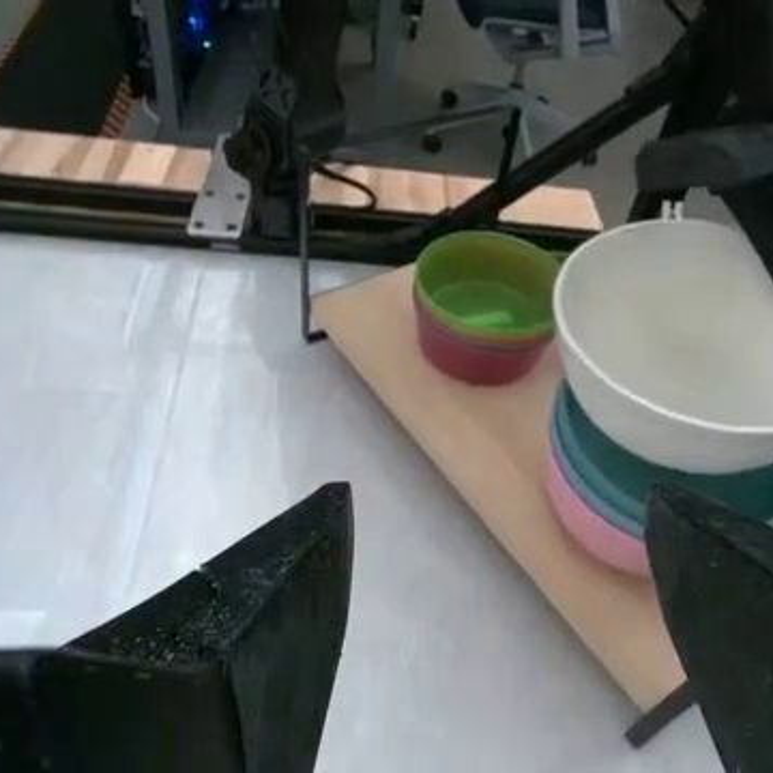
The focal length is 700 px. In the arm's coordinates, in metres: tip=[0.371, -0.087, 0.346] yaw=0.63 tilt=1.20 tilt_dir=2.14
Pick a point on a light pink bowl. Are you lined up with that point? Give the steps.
Light pink bowl: pixel (600, 537)
Going straight down, the gripper lands: below the picture
Gap right in the picture ≈ 0.124 m
Gap up in the picture ≈ 0.185 m
Picture right, in the arm's axes = (cos(yaw), sin(yaw)) = (cos(0.63), sin(0.63)) = (0.808, 0.589)
Picture up, in the arm's axes = (-sin(yaw), cos(yaw)) = (-0.589, 0.808)
Move = gap right × picture right + gap up × picture up = 0.124 × (0.808, 0.589) + 0.185 × (-0.589, 0.808) = (-0.009, 0.223) m
New position = tip + move = (0.371, -0.087) + (-0.009, 0.223) = (0.362, 0.136) m
Length of the move = √((-0.009)² + 0.223²) = 0.223 m
Lined up (within 0.02 m)? 0.223 ≥ 0.02, so no
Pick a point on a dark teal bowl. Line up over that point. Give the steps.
Dark teal bowl: pixel (763, 490)
Going straight down, the gripper lands: below the picture
Gap right in the picture ≈ 0.200 m
Gap up in the picture ≈ 0.184 m
Picture right, in the arm's axes = (cos(yaw), sin(yaw)) = (cos(0.63), sin(0.63)) = (0.808, 0.589)
Picture up, in the arm's axes = (-sin(yaw), cos(yaw)) = (-0.589, 0.808)
Move = gap right × picture right + gap up × picture up = 0.200 × (0.808, 0.589) + 0.184 × (-0.589, 0.808) = (0.053, 0.266) m
New position = tip + move = (0.371, -0.087) + (0.053, 0.266) = (0.424, 0.179) m
Length of the move = √(0.053² + 0.266²) = 0.271 m
Lined up before moving (within 0.02 m)? 0.271 ≥ 0.02, so no
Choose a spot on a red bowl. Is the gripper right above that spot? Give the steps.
Red bowl: pixel (486, 366)
Going straight down, the gripper lands: below the picture
Gap right in the picture ≈ 0.065 m
Gap up in the picture ≈ 0.345 m
Picture right, in the arm's axes = (cos(yaw), sin(yaw)) = (cos(0.63), sin(0.63)) = (0.808, 0.589)
Picture up, in the arm's axes = (-sin(yaw), cos(yaw)) = (-0.589, 0.808)
Move = gap right × picture right + gap up × picture up = 0.065 × (0.808, 0.589) + 0.345 × (-0.589, 0.808) = (-0.151, 0.317) m
New position = tip + move = (0.371, -0.087) + (-0.151, 0.317) = (0.220, 0.230) m
Length of the move = √((-0.151)² + 0.317²) = 0.351 m
Lined up (within 0.02 m)? 0.351 ≥ 0.02, so no
